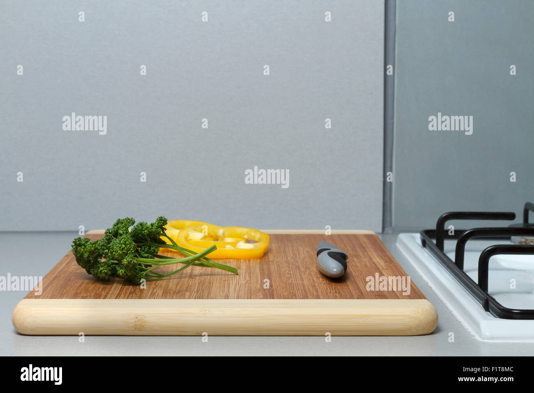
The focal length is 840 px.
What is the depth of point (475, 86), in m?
1.25
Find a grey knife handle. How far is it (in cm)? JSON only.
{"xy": [331, 260], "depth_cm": 84.6}
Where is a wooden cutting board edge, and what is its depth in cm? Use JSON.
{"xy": [229, 313], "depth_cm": 74.9}
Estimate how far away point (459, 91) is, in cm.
125.1
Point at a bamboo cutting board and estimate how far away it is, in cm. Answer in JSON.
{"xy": [236, 298], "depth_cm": 78.0}
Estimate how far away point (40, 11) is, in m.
1.26
